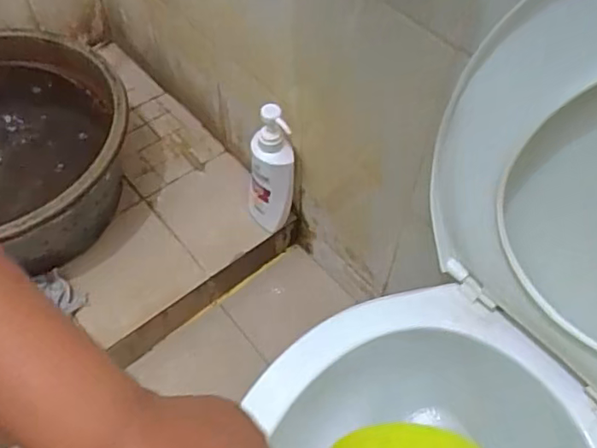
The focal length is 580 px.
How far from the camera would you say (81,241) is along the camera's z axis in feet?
3.10

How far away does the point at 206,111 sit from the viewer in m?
1.11

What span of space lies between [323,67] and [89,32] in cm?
73.7

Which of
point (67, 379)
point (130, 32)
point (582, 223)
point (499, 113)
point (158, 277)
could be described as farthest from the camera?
point (130, 32)

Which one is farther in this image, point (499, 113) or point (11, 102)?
point (11, 102)

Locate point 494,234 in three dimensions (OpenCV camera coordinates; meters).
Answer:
(0.193, 0.011, 0.577)

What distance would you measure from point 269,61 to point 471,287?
1.442 feet

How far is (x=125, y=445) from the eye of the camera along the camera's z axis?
0.24 metres

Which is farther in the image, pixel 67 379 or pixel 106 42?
pixel 106 42

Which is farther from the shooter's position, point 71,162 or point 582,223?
point 71,162

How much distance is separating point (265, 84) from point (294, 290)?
41.4cm

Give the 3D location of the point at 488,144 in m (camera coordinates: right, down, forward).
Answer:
(0.170, -0.072, 0.524)

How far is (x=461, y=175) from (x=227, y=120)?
56.9 centimetres

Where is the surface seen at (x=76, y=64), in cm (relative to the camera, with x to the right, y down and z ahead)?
(-38.4, -27.5, 100.7)

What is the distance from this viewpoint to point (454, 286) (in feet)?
2.08

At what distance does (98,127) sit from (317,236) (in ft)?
1.42

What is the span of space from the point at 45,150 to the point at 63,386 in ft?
2.98

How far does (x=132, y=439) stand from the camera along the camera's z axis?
242mm

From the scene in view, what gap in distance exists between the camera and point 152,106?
1.21 m

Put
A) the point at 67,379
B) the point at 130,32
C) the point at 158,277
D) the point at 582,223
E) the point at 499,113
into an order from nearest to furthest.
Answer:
the point at 67,379 < the point at 499,113 < the point at 582,223 < the point at 158,277 < the point at 130,32

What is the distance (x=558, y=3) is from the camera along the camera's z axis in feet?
1.30

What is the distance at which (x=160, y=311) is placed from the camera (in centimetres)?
94.3

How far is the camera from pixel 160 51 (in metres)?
1.15
